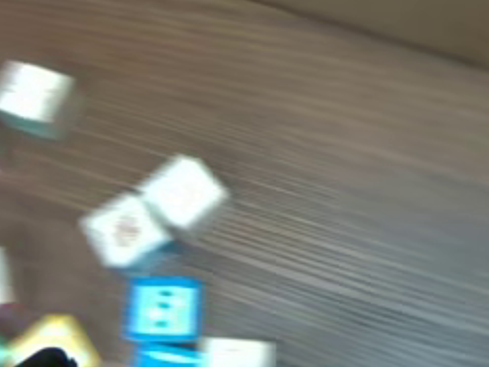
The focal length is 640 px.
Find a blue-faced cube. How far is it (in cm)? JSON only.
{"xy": [166, 298], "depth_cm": 31.2}
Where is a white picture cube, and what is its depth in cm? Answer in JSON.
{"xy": [30, 97], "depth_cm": 35.4}
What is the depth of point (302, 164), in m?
0.371
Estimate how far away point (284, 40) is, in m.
0.404
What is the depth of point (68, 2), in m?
0.413
